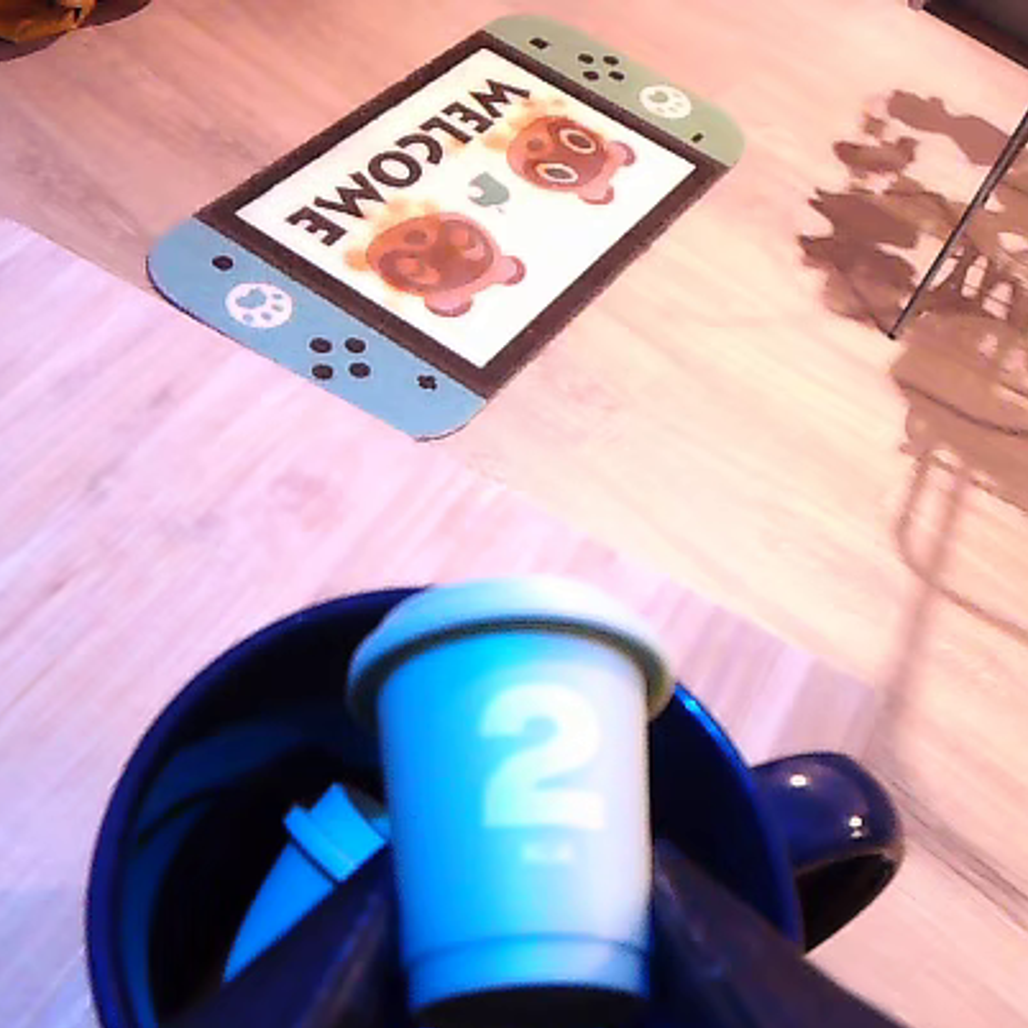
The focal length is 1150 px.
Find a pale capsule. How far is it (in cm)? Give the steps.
Position in the image: (517, 781)
Opposite edges: (388, 811), (648, 804)
Size in pixels = √((648 − 388)² + (811 − 804)²) = 260 px
True size ≈ 2.7 cm
Distance = focal length × true size ÷ size in pixels = 1150 × 2.7 ÷ 260 = 11.9 cm
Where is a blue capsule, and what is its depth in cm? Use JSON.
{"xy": [308, 870], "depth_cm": 16.6}
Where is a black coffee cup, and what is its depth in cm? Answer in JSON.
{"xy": [170, 845], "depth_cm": 14.3}
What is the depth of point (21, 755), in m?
0.233
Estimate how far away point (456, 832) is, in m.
0.111
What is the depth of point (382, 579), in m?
0.272
